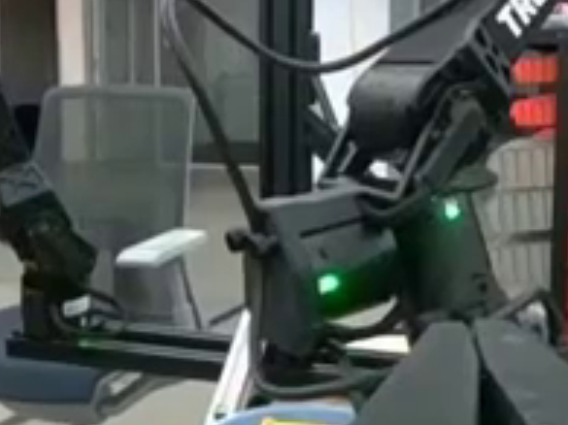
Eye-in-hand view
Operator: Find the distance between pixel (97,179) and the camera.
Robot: Pixel (97,179) sits about 2.436 m away.
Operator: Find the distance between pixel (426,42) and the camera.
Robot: Pixel (426,42) sits about 0.514 m away.
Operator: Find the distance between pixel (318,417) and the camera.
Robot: Pixel (318,417) sits about 0.682 m away.
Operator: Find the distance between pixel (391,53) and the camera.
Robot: Pixel (391,53) sits about 0.527 m away.
